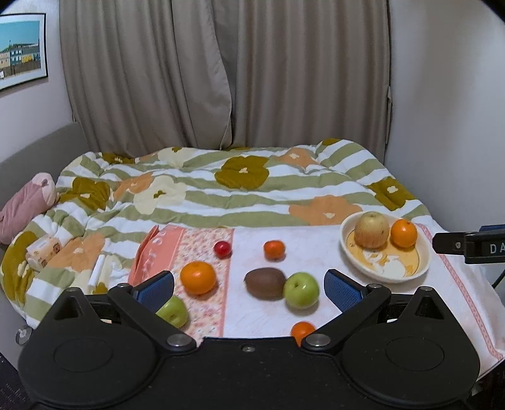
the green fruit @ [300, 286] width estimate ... 0.05 m.
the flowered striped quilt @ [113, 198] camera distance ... 1.00 m.
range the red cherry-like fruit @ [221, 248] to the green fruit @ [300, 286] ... 0.17 m.
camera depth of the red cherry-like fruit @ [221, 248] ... 0.42 m.
